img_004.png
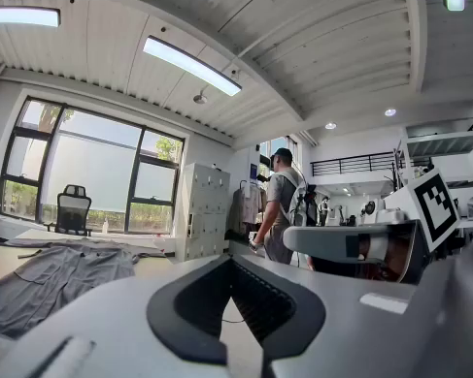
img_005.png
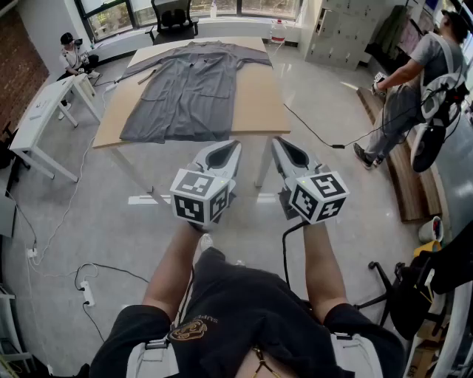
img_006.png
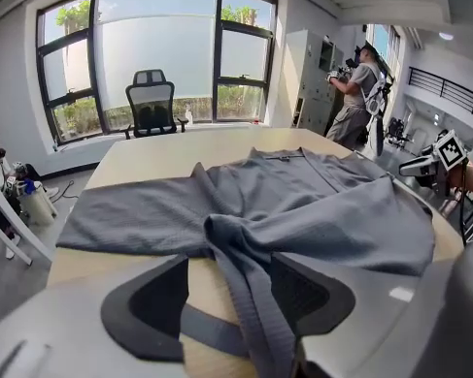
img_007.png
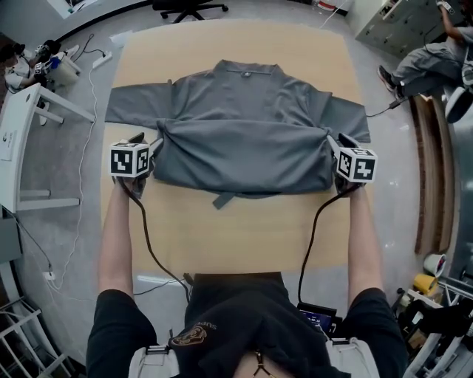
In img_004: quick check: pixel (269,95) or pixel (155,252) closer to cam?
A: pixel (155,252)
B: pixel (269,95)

A

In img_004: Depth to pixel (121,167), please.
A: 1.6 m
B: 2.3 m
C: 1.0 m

B

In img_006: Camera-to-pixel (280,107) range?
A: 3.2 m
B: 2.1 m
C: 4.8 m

B

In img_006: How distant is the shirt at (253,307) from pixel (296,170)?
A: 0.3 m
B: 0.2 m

A

